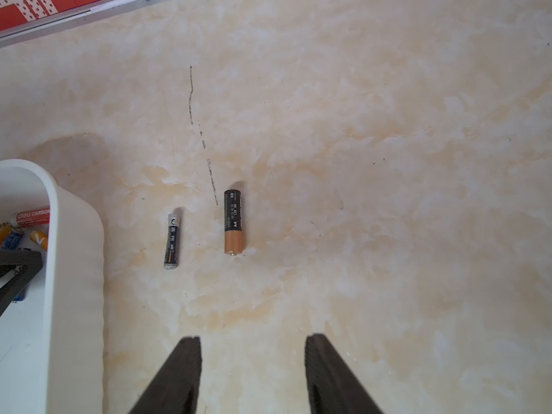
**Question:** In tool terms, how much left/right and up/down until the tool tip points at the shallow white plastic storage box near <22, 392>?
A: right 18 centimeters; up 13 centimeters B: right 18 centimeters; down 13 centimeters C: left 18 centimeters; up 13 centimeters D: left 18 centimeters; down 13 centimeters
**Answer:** D: left 18 centimeters; down 13 centimeters

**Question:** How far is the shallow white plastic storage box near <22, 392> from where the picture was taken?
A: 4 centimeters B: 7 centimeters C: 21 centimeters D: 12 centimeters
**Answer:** C: 21 centimeters

